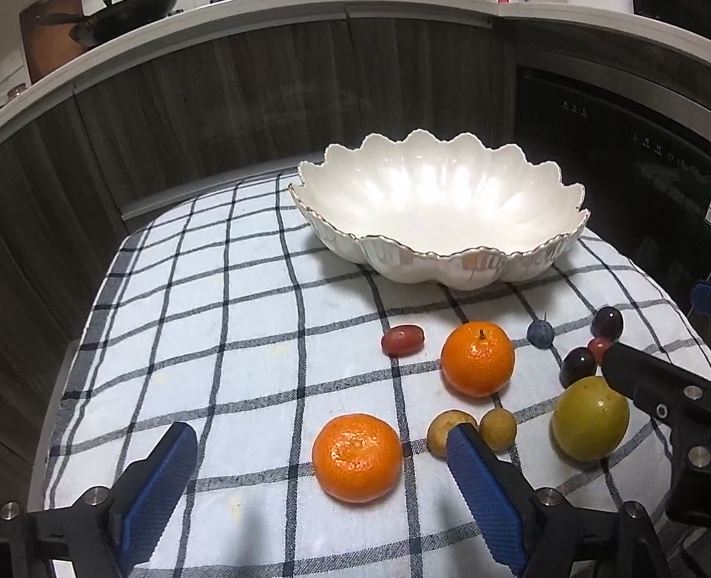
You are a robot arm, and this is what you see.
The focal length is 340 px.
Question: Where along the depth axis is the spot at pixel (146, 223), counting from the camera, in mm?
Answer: 698

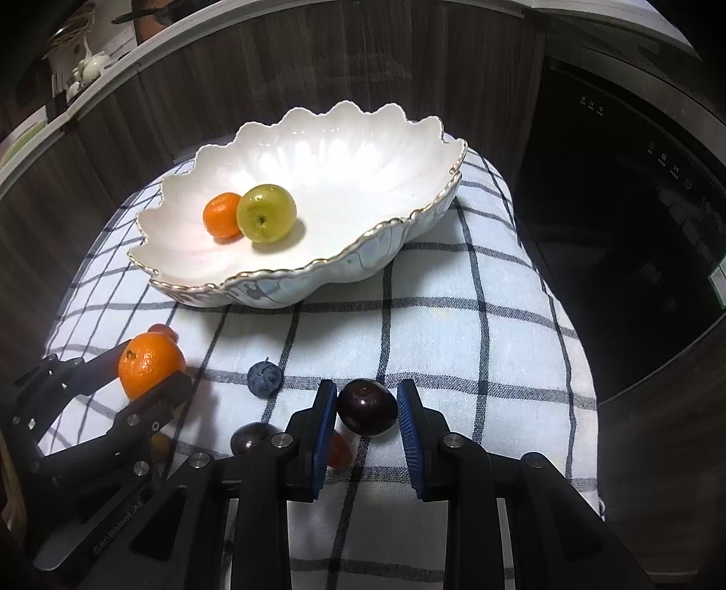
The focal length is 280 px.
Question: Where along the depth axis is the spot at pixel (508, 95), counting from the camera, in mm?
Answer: 457

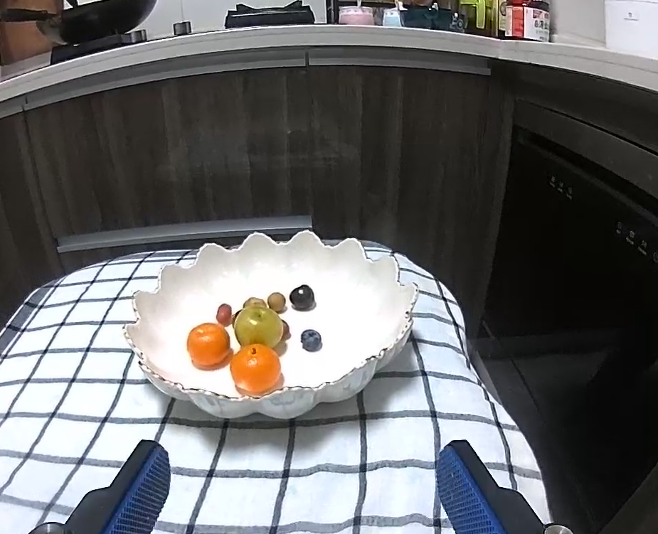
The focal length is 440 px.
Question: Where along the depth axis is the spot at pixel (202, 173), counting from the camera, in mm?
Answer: 835

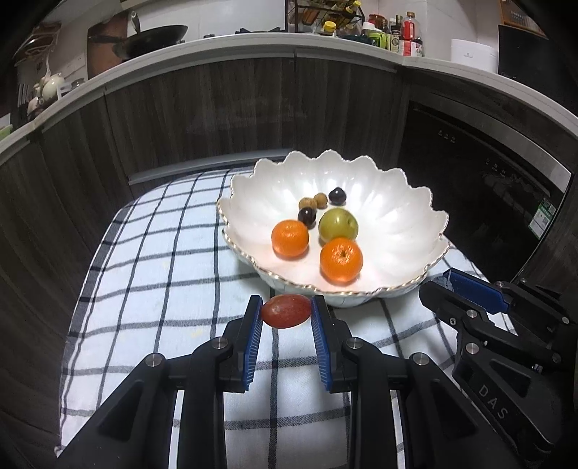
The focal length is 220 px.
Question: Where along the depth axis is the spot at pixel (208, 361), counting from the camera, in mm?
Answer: 66

